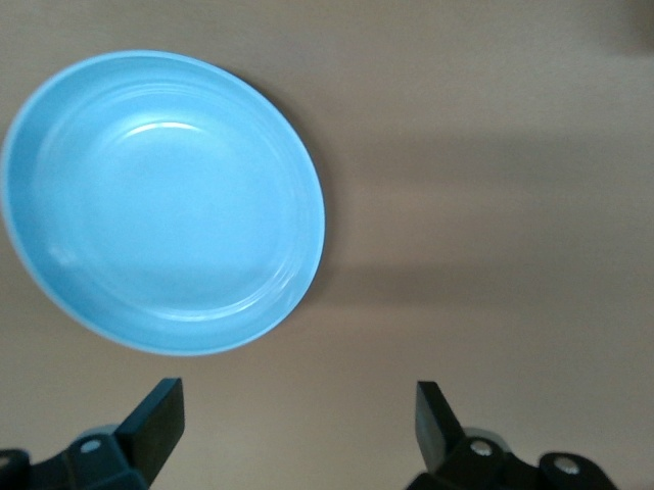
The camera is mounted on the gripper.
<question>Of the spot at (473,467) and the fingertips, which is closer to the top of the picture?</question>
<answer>The fingertips.</answer>
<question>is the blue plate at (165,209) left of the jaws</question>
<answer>Yep.</answer>
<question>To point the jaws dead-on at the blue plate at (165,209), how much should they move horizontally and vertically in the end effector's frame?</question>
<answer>Left 9.8 centimeters / up 7.2 centimeters.</answer>
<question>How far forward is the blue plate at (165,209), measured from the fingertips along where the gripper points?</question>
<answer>10.9 centimeters.</answer>
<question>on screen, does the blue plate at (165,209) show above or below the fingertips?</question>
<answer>Above.</answer>
